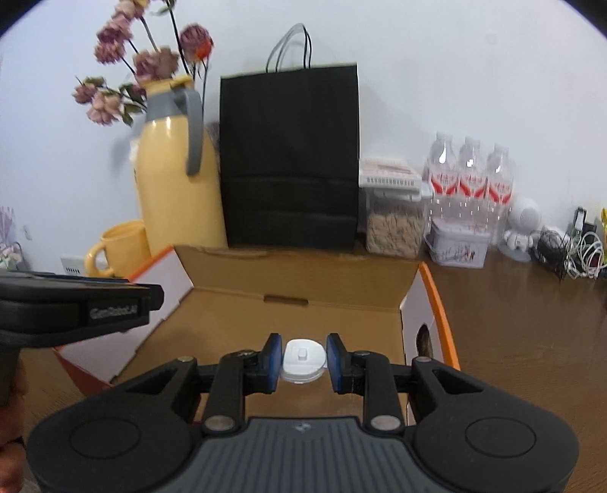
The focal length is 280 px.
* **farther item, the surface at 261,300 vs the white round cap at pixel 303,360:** the surface at 261,300
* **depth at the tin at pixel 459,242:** 42.3 cm
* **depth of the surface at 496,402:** 5.4 cm
